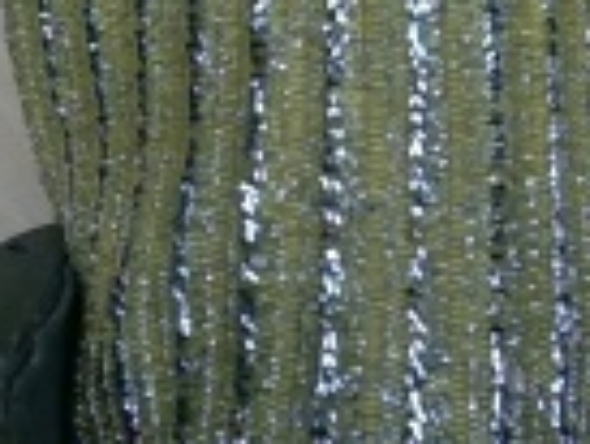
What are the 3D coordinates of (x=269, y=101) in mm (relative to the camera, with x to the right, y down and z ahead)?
(-2, -9, 69)

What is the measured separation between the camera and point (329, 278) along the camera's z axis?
0.228 ft

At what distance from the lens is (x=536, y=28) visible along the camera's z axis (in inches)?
2.75

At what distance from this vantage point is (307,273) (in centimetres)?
7.0

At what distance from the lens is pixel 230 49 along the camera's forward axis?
69mm

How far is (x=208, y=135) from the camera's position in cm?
7.1

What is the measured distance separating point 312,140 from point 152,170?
14 millimetres

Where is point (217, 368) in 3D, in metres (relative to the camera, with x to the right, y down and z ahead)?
(-0.006, 0.011, 0.073)

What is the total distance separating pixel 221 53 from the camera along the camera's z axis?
0.07 meters

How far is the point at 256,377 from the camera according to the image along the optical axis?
7.2 cm

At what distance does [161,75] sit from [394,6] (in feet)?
0.06

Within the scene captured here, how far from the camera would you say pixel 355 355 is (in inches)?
2.75

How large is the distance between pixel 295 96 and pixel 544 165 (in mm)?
20

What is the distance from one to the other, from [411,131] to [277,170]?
1.0 centimetres

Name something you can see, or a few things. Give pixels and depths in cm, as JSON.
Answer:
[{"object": "sponge", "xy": [363, 148], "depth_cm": 6.8}]
